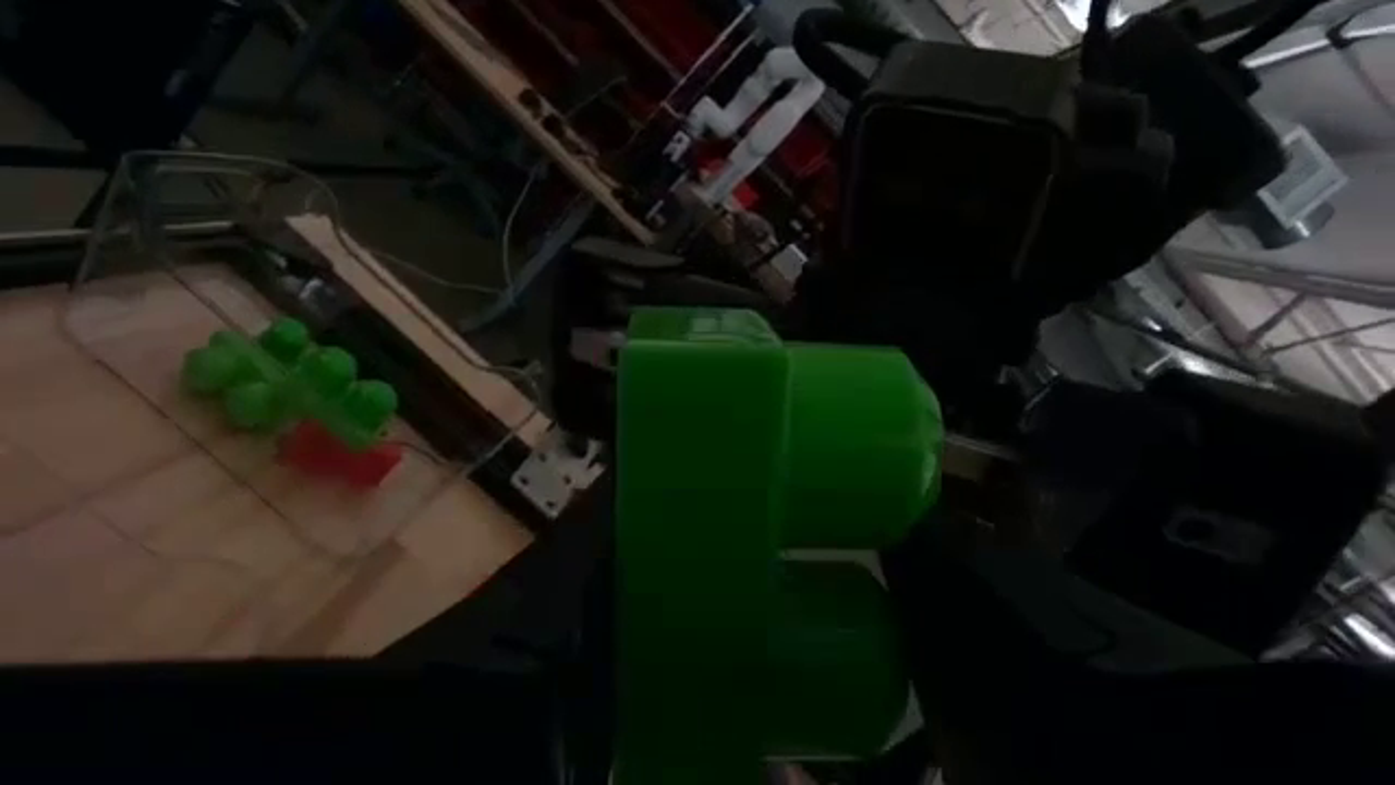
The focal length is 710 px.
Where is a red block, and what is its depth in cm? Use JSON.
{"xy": [312, 450], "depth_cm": 45.0}
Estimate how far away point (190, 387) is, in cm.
42.7
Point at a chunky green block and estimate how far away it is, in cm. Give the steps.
Pixel: (284, 380)
Edge pixels: (186, 359), (394, 396)
Apparent span = √((394 − 186)² + (396 − 359)²) = 211 px
True span ≈ 12.4 cm
Distance = focal length × true span / apparent span = 710 × 12.4 / 211 = 41.7 cm
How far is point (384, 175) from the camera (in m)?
2.935
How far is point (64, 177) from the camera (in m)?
1.650
